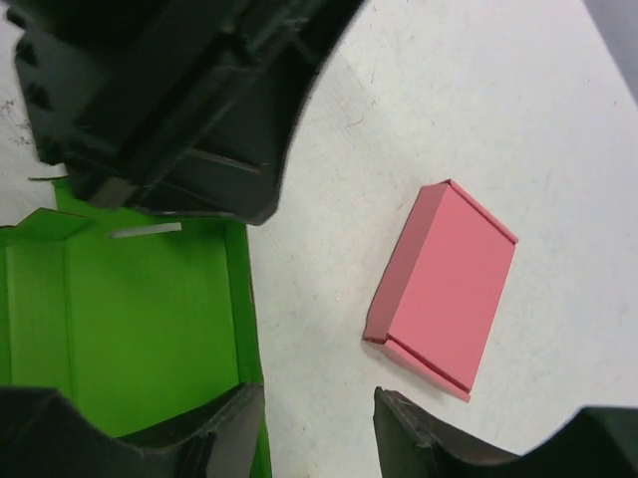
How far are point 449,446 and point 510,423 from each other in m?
0.31

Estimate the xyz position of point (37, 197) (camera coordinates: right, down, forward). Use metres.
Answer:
(-0.125, -0.018, 0.173)

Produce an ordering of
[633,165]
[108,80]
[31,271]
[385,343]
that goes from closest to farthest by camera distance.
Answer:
[108,80] < [31,271] < [385,343] < [633,165]

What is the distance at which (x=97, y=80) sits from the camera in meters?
0.07

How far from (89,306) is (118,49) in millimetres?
140

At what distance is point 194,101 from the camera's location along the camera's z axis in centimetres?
8.2

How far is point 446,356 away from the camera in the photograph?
0.794ft

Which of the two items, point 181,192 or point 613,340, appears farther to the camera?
point 613,340

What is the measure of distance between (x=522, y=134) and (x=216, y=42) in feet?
1.14

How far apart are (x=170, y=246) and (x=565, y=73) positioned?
418 mm

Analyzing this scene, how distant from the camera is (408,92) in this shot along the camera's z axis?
0.29 m

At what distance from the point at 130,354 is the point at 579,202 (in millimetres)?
421

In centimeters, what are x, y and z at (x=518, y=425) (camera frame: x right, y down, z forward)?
(17.0, 15.9, 32.7)

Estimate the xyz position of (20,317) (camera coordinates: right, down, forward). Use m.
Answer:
(-0.125, 0.034, 0.164)

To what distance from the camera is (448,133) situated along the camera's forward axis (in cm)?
30.5

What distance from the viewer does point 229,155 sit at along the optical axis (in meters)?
0.11

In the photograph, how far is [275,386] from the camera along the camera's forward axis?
0.737 feet

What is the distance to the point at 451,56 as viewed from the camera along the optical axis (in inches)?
12.28

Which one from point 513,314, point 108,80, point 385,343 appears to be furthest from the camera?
point 513,314

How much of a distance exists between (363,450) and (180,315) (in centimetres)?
14.9

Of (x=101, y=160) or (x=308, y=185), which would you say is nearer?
(x=101, y=160)

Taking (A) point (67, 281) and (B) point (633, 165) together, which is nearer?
(A) point (67, 281)

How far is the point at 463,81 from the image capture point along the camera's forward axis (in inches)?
12.48
